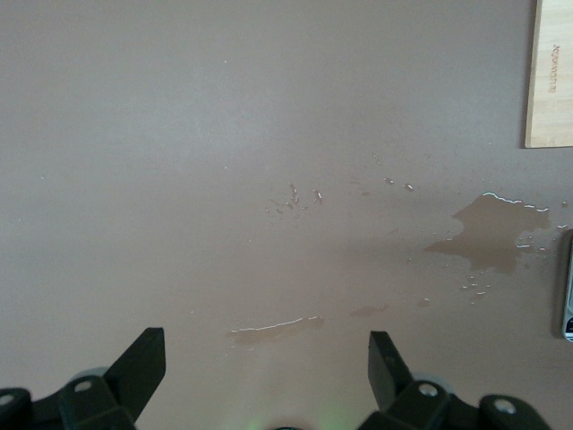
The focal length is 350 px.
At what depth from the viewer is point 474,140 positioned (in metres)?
0.575

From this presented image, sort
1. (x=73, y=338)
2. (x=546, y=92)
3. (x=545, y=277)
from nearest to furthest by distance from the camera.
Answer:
1. (x=546, y=92)
2. (x=545, y=277)
3. (x=73, y=338)

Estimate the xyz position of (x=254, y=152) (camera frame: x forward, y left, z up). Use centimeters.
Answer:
(60.3, 6.0, 11.5)

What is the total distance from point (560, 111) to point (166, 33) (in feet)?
2.136

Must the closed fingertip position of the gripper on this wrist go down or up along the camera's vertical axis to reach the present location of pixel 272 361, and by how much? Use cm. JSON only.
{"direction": "down", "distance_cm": 21.6}

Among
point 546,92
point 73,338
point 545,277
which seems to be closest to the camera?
point 546,92

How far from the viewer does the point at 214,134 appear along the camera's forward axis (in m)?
0.602

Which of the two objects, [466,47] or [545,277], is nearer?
[466,47]

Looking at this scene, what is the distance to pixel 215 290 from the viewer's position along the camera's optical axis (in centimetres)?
65.5

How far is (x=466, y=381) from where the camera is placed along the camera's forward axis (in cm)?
65.5

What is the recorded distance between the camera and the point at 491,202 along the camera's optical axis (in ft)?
1.940

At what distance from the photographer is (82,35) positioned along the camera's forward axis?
0.584m

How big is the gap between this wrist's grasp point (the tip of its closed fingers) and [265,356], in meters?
0.550

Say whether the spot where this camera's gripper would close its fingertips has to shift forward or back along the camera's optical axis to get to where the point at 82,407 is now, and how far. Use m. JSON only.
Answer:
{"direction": "back", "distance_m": 0.066}

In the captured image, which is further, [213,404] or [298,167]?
[213,404]

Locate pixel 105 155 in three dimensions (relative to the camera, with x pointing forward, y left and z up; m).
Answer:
(0.620, 0.331, 0.114)

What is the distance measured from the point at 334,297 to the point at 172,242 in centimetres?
31.7

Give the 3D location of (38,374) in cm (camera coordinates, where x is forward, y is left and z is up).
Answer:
(71.3, 51.9, -32.2)

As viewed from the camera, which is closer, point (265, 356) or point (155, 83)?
point (155, 83)

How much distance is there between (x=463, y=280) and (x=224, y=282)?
0.436 meters

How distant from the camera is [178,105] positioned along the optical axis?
59.6cm

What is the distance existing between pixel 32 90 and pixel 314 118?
499 mm

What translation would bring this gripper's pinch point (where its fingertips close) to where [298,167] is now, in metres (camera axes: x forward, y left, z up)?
(0.439, -0.026, 0.150)

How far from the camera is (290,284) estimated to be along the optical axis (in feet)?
2.110

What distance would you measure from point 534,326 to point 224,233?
1.940ft

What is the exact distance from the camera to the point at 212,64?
1.901ft

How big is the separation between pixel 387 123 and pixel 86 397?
569mm
